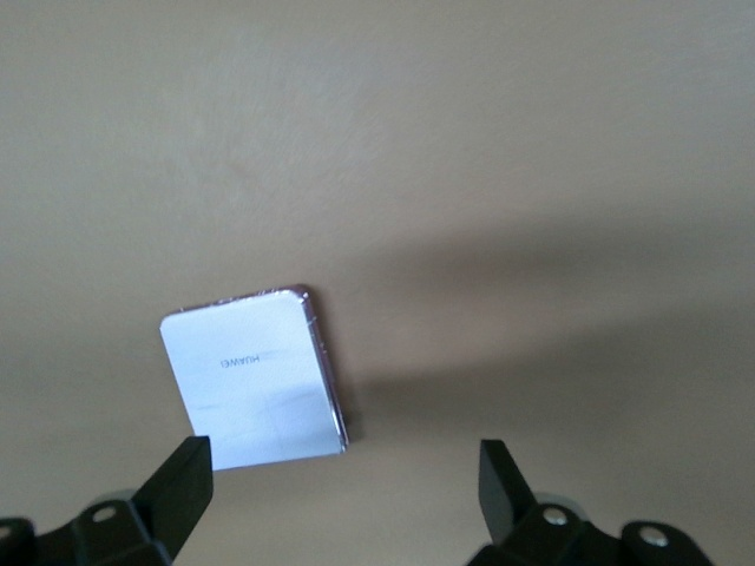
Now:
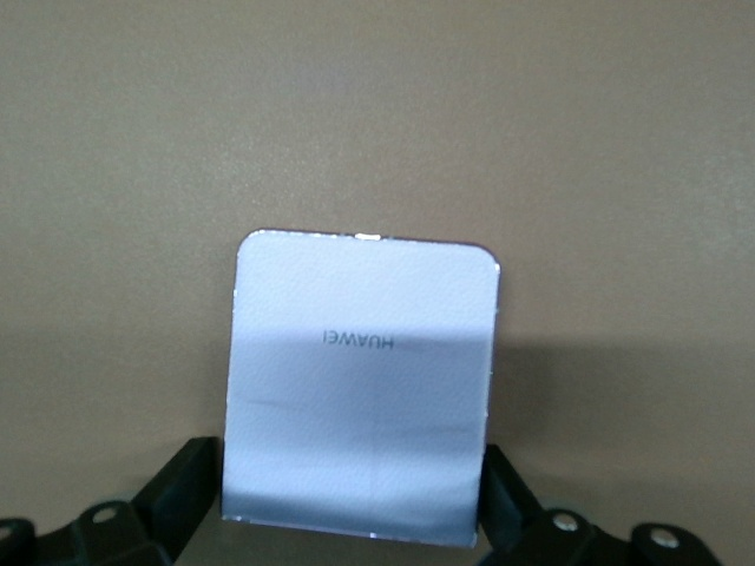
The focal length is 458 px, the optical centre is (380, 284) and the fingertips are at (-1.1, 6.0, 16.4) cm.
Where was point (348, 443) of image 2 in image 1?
[256, 416]
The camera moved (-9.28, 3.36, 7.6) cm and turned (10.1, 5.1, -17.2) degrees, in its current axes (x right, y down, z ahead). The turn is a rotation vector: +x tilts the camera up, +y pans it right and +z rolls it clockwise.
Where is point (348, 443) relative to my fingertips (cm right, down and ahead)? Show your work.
Match in image 1: (256, 416)
Lens distortion: small
Without the rotation = (256, 416) rotated by (-10.1, -5.1, 17.2) degrees = (152, 459)
Parallax in x = 152 - 348 = -196 px
Pixels from centre = 152 - 380 = -228 px
Depth = (focal length * move right - pixels from centre * move ahead) / parallax = (458 * (-9.28) - (-228) * 7.6) / (-196) = (-4250.24 - (-1732.8)) / (-196) = -2517.44 / (-196) = 12.8 cm
Right of the camera = (x - centre x) * depth / focal length = (348 - 380) * 12.8 / 458 = -0.9 cm
Down from the camera = (y - centre y) * depth / focal length = (443 - 284) * 12.8 / 458 = 4.4 cm
Offset = (right, down, depth) - fingertips = (-0.9, 4.4, 12.8) - (-1.1, 6.0, 16.4) = (0.2, -1.6, -3.6) cm
Is that point where the fingertips would close? no
